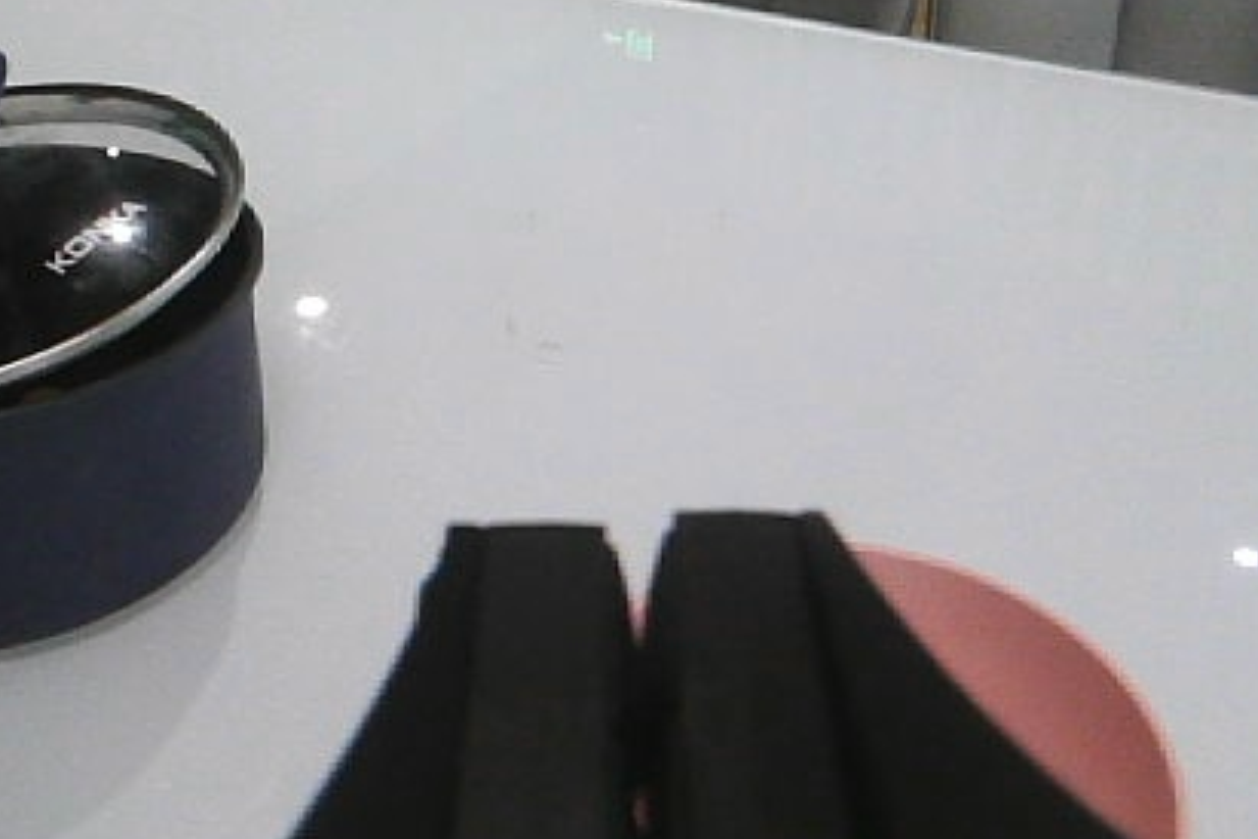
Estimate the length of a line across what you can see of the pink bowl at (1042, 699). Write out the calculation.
True span ≈ 8.8 cm
Edges: (916, 555), (1187, 826)
Span in the image = √((1187 - 916)² + (826 - 555)²) = 383 px
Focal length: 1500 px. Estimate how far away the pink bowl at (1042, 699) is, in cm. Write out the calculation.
Depth = focal length × true span / span in the image = 1500 × 8.8 / 383 = 34.5 cm
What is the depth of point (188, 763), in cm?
40.0
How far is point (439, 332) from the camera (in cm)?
59.4
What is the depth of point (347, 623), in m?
0.45
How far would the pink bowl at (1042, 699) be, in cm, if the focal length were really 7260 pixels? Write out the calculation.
Depth = focal length × true span / span in the image = 7260 × 8.8 / 383 = 166.8 cm
